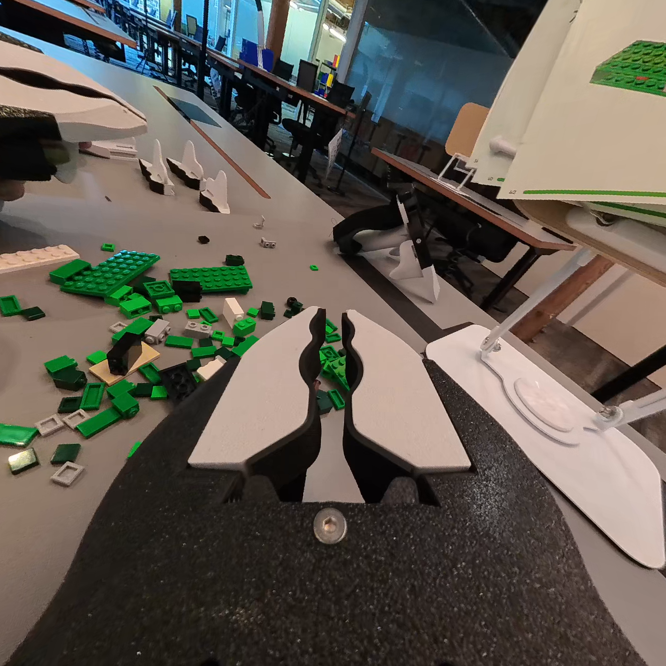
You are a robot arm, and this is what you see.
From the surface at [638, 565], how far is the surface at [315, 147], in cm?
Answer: around 362.2 centimeters
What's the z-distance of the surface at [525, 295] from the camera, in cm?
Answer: around 315.9 centimeters
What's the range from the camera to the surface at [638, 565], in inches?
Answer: around 7.7 inches
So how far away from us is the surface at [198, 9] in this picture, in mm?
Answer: around 4542 millimeters
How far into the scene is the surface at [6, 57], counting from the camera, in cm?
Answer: around 16.1 centimeters
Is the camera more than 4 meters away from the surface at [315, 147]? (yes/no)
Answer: no
